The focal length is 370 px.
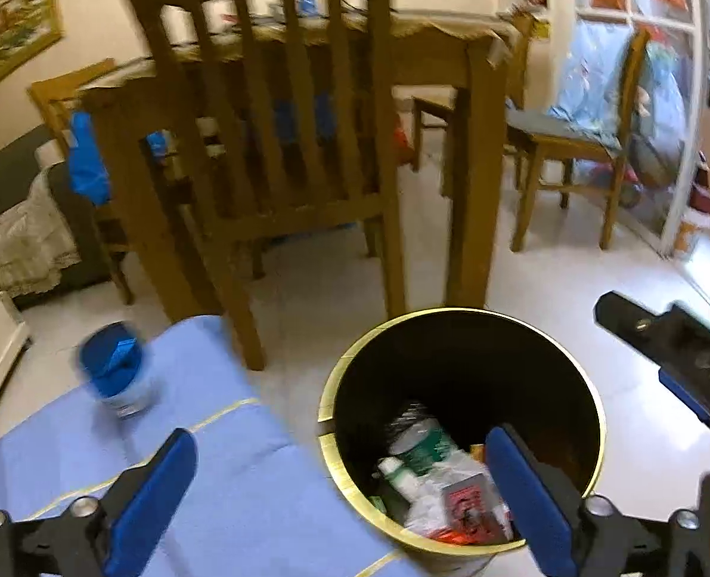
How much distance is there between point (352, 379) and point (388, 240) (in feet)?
1.53

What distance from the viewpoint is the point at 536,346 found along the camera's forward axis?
13.00 inches

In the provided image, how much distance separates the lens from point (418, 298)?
1.07 metres

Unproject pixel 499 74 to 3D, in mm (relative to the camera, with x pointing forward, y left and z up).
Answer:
(588, -283, 423)

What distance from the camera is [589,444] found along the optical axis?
240mm

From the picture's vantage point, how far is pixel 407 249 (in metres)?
1.30

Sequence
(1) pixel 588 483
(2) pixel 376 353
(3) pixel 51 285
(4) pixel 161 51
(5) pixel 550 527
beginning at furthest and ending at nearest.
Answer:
(3) pixel 51 285 → (4) pixel 161 51 → (2) pixel 376 353 → (1) pixel 588 483 → (5) pixel 550 527

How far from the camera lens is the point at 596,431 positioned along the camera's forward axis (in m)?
0.24

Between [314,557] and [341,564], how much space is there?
16 mm

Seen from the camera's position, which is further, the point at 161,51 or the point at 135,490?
the point at 161,51

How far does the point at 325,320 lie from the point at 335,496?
832 millimetres

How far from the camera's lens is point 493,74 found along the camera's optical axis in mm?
586

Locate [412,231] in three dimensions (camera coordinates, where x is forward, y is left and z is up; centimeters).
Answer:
(140.1, -22.4, 22.4)

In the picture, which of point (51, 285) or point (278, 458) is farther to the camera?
point (51, 285)

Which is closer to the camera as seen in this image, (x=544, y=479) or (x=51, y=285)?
(x=544, y=479)

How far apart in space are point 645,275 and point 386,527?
1.42 m

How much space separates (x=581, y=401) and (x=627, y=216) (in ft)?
5.29

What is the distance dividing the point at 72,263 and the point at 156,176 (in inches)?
38.91

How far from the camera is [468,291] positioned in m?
0.90

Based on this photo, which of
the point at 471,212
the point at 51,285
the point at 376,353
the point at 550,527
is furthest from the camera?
the point at 51,285

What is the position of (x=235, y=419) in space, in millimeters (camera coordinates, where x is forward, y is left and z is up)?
(245, 88, -94)

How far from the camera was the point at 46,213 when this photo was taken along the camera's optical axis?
3.483ft

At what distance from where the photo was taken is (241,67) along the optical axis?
1.616 ft
